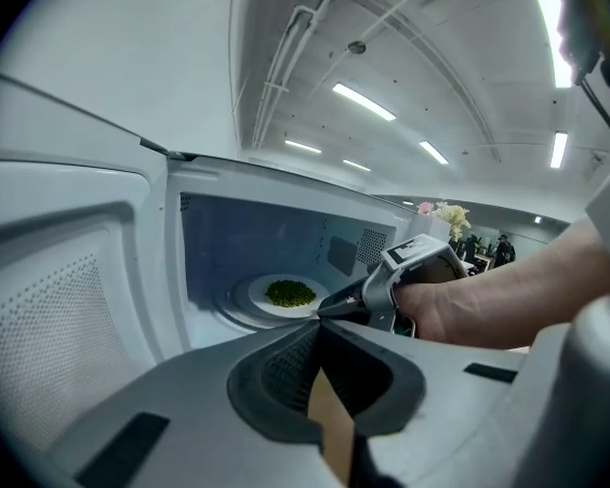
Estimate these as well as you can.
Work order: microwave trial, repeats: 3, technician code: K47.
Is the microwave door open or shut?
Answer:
Open
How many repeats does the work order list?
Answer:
The work order lists 3 repeats.
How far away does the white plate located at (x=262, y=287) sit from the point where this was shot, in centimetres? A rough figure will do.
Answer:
Roughly 30 centimetres
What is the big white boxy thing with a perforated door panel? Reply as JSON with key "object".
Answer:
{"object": "microwave"}
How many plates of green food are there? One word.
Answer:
One
